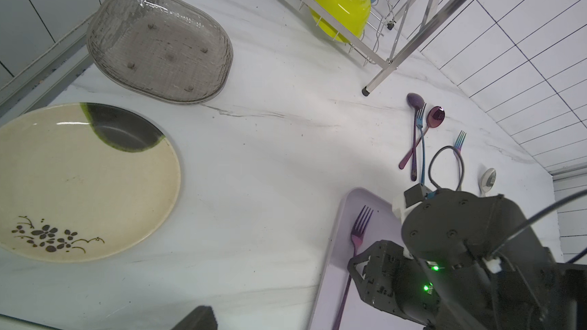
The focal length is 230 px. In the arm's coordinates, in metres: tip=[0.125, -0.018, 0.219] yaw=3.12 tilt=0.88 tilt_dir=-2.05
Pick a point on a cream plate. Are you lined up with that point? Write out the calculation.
Cream plate: at (67, 184)
Where the gripper would land if it went straight down: (228, 276)
Gap right in the image: about -0.159 m
Gap up in the image: about 0.085 m
Image right, in the arm's axes = (cos(yaw), sin(yaw)) = (cos(3.12), sin(3.12)) = (-1.000, 0.022)
Image up, in the arm's axes = (-sin(yaw), cos(yaw)) = (-0.022, -1.000)
Move = gap right * image right + gap up * image up = -0.159 * (-1.000, 0.022) + 0.085 * (-0.022, -1.000) = (0.157, -0.088) m
New position = tip + move = (0.125, -0.018) + (0.157, -0.088) = (0.282, -0.106) m
Length of the move = sqrt(0.157^2 + (-0.088)^2) = 0.180 m
Lined up (within 0.02 m)? 0.180 >= 0.02, so no
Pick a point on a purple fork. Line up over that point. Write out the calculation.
Purple fork: at (344, 296)
Where the gripper would land if it went straight down: (228, 276)
Gap right in the image: about 0.160 m
Gap up in the image: about -0.031 m
Image right, in the arm's axes = (cos(yaw), sin(yaw)) = (cos(3.12), sin(3.12)) = (-1.000, 0.022)
Image up, in the arm's axes = (-sin(yaw), cos(yaw)) = (-0.022, -1.000)
Move = gap right * image right + gap up * image up = 0.160 * (-1.000, 0.022) + (-0.031) * (-0.022, -1.000) = (-0.159, 0.035) m
New position = tip + move = (0.125, -0.018) + (-0.159, 0.035) = (-0.034, 0.017) m
Length of the move = sqrt((-0.159)^2 + 0.035^2) = 0.163 m
Lined up before moving (within 0.02 m)? 0.163 >= 0.02, so no
